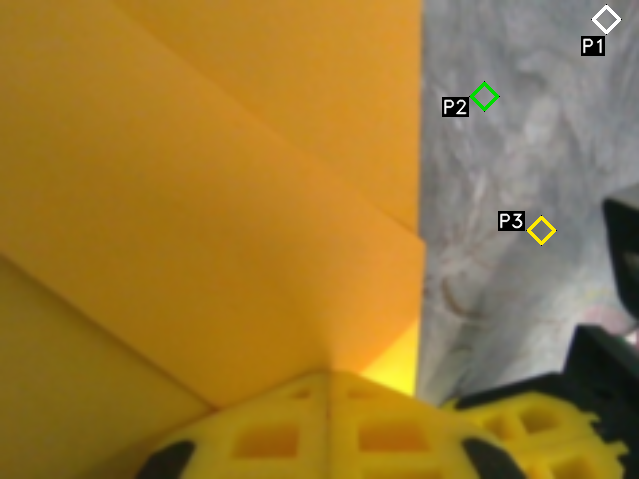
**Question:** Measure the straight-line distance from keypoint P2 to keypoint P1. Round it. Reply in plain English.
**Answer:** Between keypoint P2 and keypoint P1, the distance is 0.08 meters.

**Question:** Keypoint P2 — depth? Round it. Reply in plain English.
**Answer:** The estimated depth of keypoint P2 from the camera is 0.11 meters.

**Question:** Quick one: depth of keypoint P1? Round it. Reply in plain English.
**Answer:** The camera is separated from keypoint P1 by 0.14 meters.

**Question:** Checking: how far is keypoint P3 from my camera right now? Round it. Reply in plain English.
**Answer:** Keypoint P3 is at a depth of 0.16 meters.

